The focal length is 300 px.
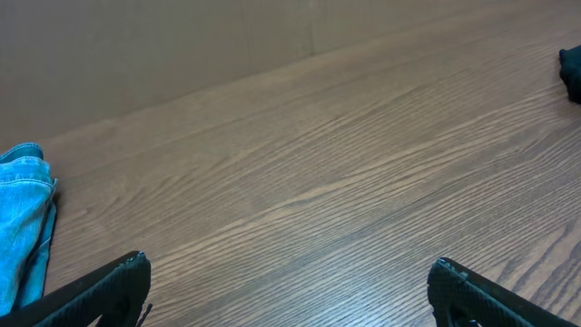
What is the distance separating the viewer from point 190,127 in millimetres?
481

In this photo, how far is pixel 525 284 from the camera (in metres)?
0.228

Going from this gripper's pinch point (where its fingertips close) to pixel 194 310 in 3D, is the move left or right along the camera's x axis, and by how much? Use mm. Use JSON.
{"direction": "left", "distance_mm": 80}

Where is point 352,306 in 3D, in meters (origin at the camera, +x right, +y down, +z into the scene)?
(0.048, 0.112, 0.232)

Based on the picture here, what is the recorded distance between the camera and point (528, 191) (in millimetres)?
297

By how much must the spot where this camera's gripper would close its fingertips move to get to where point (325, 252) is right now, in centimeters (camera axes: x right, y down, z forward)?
(3.2, 4.8, 17.6)

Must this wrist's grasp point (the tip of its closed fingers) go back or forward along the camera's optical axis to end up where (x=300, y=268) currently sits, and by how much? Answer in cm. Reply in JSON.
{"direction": "forward", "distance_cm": 16.8}

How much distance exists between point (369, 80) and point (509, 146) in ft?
0.830

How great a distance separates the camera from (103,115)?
0.541 metres

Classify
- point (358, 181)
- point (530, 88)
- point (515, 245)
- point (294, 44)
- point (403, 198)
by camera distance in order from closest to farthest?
point (515, 245), point (403, 198), point (358, 181), point (530, 88), point (294, 44)

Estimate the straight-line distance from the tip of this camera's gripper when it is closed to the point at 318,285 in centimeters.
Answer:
17.0

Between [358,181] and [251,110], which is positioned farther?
[251,110]

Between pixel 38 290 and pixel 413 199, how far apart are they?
0.373m

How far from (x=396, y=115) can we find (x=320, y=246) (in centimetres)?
25.1

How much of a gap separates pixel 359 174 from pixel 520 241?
0.531 ft

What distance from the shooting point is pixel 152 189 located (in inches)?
14.71

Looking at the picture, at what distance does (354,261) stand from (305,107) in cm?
28.8

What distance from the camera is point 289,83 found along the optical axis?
56.7 cm

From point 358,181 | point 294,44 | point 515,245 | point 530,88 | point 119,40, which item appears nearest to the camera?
point 515,245

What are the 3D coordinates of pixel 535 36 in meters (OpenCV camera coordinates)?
(0.496, -0.259, 0.593)

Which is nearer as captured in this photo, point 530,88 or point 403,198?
point 403,198

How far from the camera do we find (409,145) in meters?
0.376

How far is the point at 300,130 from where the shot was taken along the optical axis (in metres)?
0.436

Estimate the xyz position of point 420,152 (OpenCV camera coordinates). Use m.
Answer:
(0.160, -0.015, 0.364)

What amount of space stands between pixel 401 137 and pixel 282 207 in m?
0.190

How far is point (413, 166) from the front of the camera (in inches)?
13.60

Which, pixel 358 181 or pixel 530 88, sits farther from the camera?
pixel 530 88
